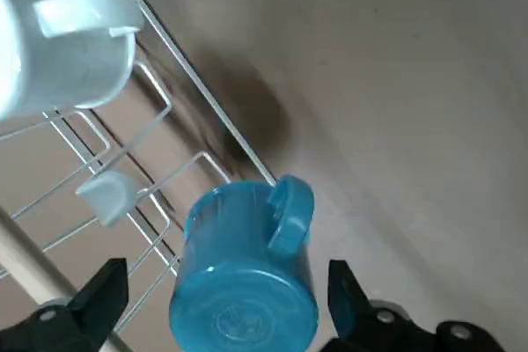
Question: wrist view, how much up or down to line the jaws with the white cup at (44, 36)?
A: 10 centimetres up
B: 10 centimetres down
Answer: A

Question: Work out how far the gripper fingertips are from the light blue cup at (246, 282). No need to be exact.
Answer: 2 centimetres.

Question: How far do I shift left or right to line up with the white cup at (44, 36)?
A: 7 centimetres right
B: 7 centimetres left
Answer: B

